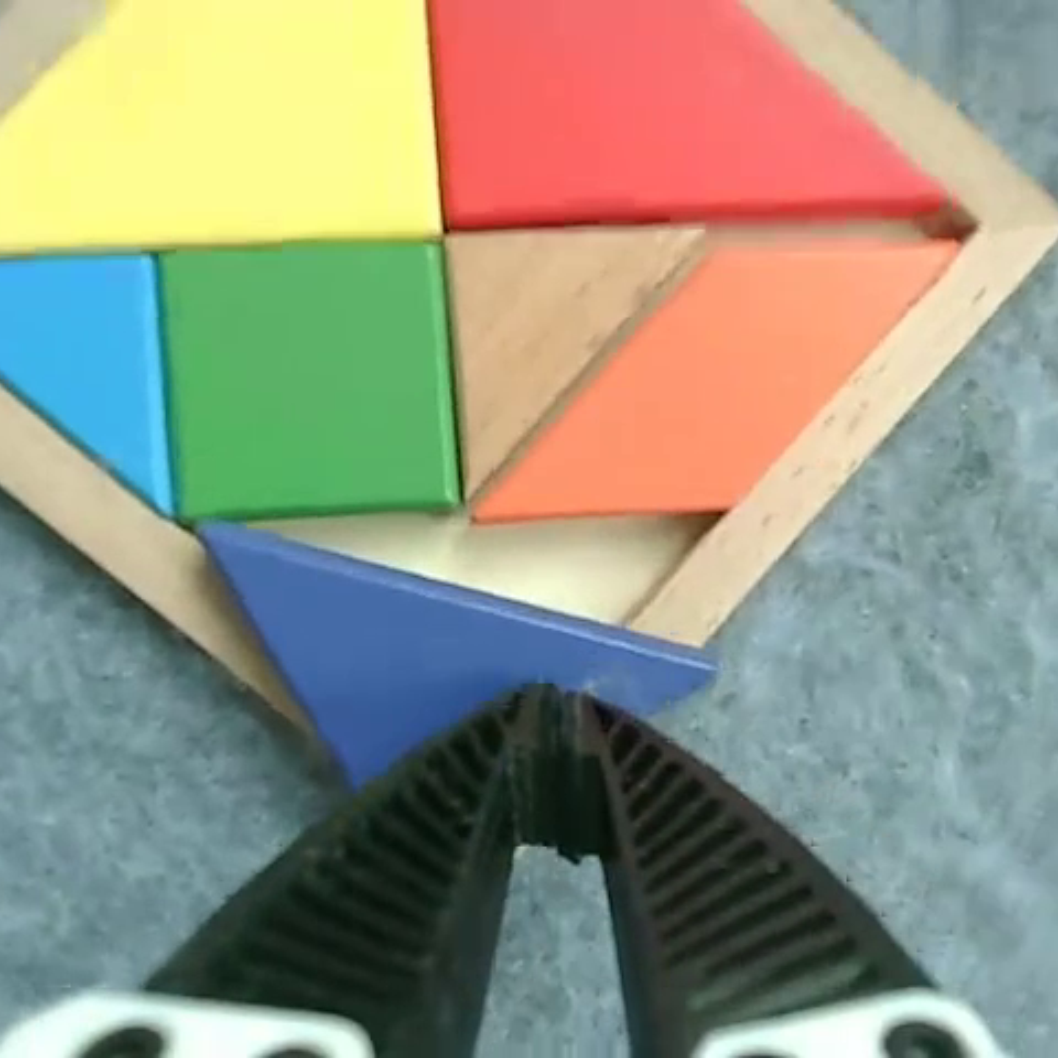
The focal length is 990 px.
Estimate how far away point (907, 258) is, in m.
0.138
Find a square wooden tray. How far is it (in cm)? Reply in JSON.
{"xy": [865, 395], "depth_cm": 13.6}
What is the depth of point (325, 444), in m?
0.128
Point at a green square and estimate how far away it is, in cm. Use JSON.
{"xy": [307, 375], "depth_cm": 12.8}
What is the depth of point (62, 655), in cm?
13.4
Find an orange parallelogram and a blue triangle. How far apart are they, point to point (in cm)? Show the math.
Orange parallelogram: at (710, 364), depth: about 13.4 cm
Blue triangle: at (428, 649), depth: about 12.4 cm
Gap in the image plane: about 5.2 cm
Depth gap = 13.4 - 12.4 = 1.0 cm
Distance = sqrt(gap in the image plane^2 + depth gap^2) = sqrt(5.2^2 + 1.0^2) = 5.3 cm
